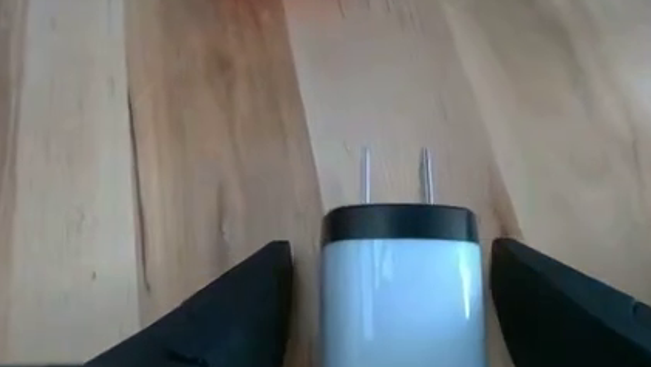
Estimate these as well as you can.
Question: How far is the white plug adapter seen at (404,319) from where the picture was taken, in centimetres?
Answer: The white plug adapter seen at (404,319) lies at roughly 8.0 centimeters from the camera.

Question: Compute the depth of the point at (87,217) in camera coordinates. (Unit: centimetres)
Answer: From where the picture was taken, the point at (87,217) is about 12.1 centimeters away.

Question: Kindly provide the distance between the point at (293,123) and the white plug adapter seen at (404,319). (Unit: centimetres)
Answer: The actual distance between the point at (293,123) and the white plug adapter seen at (404,319) is close to 6.5 centimeters.

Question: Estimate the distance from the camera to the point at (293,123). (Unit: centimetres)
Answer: The camera sees the point at (293,123) at a depth of 12.9 centimeters.

